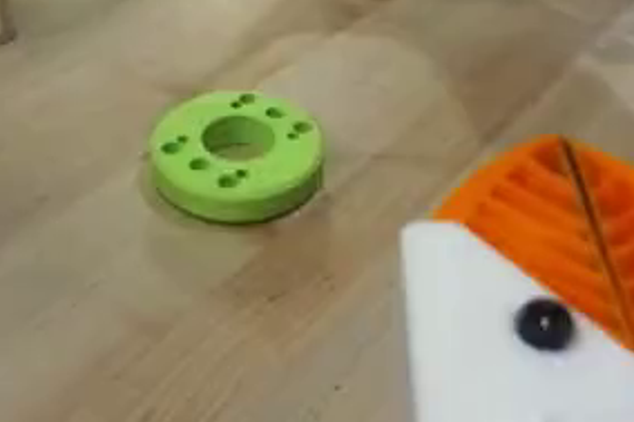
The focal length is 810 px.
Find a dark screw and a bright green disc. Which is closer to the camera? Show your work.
Dark screw: at (541, 322), depth ≈ 11.2 cm
Bright green disc: at (233, 146), depth ≈ 43.7 cm
Compare the depths: 11.2 < 43.7
Closer to the camera: dark screw
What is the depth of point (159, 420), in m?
0.311
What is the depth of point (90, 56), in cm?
49.8
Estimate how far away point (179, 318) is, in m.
0.350
